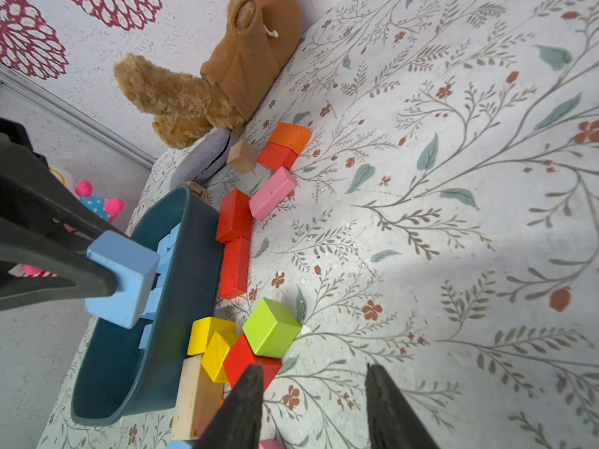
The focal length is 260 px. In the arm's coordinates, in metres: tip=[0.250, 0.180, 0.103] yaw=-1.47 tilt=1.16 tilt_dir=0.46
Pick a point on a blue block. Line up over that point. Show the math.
Blue block: at (114, 251)
Going straight down, the gripper lands at: (413, 394)
Offset right in the picture ≈ -0.082 m
Offset up in the picture ≈ 0.053 m
Picture right, in the arm's axes = (cos(yaw), sin(yaw)) = (cos(-1.47), sin(-1.47)) = (0.101, -0.995)
Picture up, in the arm's axes = (-sin(yaw), cos(yaw)) = (0.995, 0.101)
Move = offset right × picture right + offset up × picture up = -0.082 × (0.101, -0.995) + 0.053 × (0.995, 0.101) = (0.044, 0.087) m
Goal = tip + move = (0.250, 0.180) + (0.044, 0.087) = (0.294, 0.267) m
Length of the move = √(0.044² + 0.087²) = 0.097 m
Lined up before the move (within 0.02 m)? 0.097 ≥ 0.02, so no
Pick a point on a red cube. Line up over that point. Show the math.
Red cube: at (234, 220)
Going straight down, the gripper lands at: (413, 394)
Offset right in the picture ≈ -0.163 m
Offset up in the picture ≈ 0.165 m
Picture right, in the arm's axes = (cos(yaw), sin(yaw)) = (cos(-1.47), sin(-1.47)) = (0.101, -0.995)
Picture up, in the arm's axes = (-sin(yaw), cos(yaw)) = (0.995, 0.101)
Move = offset right × picture right + offset up × picture up = -0.163 × (0.101, -0.995) + 0.165 × (0.995, 0.101) = (0.148, 0.179) m
Goal = tip + move = (0.250, 0.180) + (0.148, 0.179) = (0.398, 0.359) m
Length of the move = √(0.148² + 0.179²) = 0.232 m
Lined up before the move (within 0.02 m)? 0.232 ≥ 0.02, so no
